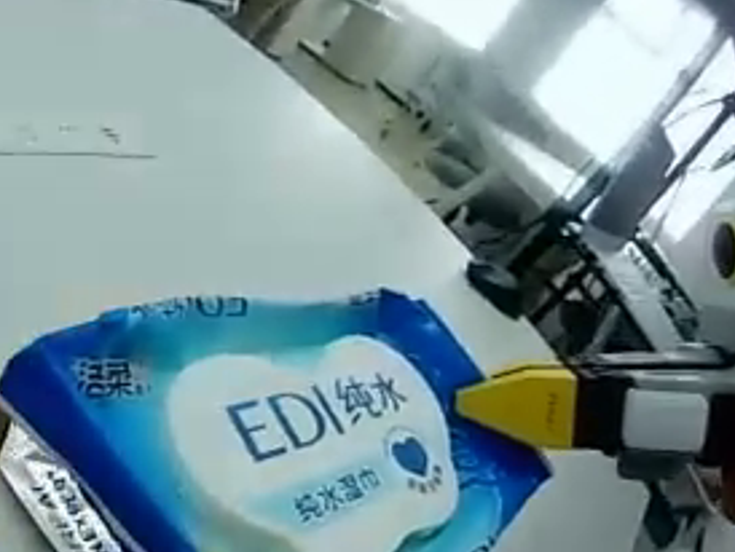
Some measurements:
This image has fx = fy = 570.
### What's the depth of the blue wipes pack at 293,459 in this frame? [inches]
Somewhere near 5 inches.

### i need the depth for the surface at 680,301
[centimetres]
Roughly 158 centimetres.

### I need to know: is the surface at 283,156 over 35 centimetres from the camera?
yes

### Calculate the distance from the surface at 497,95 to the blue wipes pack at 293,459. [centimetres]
Around 462 centimetres, point to point.

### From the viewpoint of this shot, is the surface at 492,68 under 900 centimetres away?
yes

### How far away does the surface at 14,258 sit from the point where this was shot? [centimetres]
The camera is 29 centimetres from the surface at 14,258.

